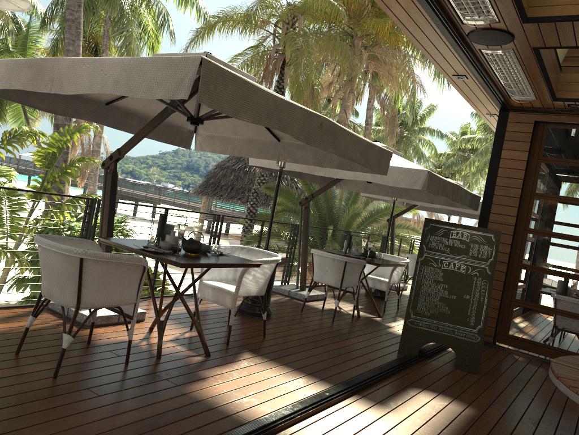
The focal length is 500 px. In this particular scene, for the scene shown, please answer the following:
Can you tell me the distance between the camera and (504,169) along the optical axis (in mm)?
6349

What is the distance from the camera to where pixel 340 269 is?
591 cm

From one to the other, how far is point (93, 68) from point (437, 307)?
152 inches

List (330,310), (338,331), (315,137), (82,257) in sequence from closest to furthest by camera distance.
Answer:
(82,257) < (315,137) < (338,331) < (330,310)

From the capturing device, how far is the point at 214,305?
18.5 feet

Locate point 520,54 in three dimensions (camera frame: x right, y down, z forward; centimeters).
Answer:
(209, -138, 453)

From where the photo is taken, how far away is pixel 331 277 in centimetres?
596

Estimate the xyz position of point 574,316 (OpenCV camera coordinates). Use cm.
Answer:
(336, 128, 590)

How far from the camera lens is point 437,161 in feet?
187

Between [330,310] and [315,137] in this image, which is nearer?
[315,137]

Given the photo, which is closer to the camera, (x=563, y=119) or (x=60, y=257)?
(x=60, y=257)

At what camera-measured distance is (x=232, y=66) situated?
12.5 ft

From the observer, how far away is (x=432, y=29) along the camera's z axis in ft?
14.2

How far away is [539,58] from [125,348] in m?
4.28

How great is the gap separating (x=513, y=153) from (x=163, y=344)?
4.81 m

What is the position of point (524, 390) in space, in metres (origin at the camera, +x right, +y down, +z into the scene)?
(2.13, 1.65, 4.55)

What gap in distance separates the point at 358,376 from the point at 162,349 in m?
1.54

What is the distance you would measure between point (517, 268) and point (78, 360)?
17.0ft

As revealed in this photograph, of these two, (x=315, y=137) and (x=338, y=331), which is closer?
(x=315, y=137)

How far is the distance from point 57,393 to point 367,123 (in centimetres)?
1998

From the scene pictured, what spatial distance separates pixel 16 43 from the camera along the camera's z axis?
100 ft

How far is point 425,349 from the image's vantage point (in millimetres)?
5253

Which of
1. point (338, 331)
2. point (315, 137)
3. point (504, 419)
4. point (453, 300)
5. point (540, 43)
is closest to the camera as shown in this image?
point (315, 137)
